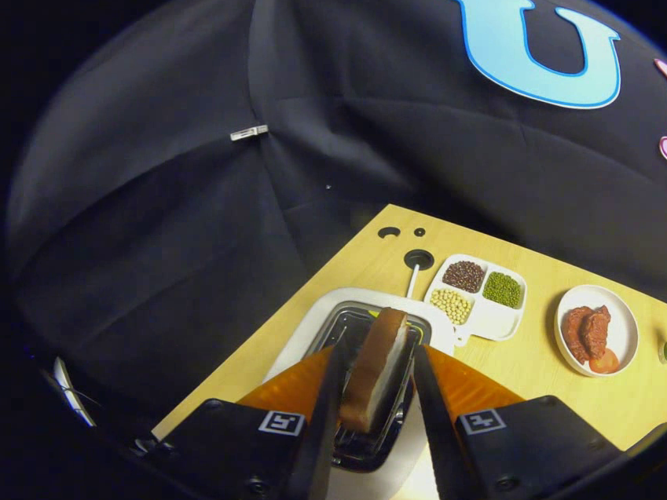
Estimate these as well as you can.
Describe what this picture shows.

A gripper's fingers are on either side of a brown and pale block-like item over a black tray, on a light wooden table with dishes of food and a dark cloth behind it.

Estimate the true distance between the spot at [534, 264] and the point at pixel [344, 331].

17.2 inches

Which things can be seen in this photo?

There is a gripper, a brown and white block-like item, a black tray, a white divided dish of beans, a white bowl of reddish-brown food, a wooden table and a dark cloth backdrop.

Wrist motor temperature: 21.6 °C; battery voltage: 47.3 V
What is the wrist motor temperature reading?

21.6 °C

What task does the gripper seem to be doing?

Picking up or placing a food-like item

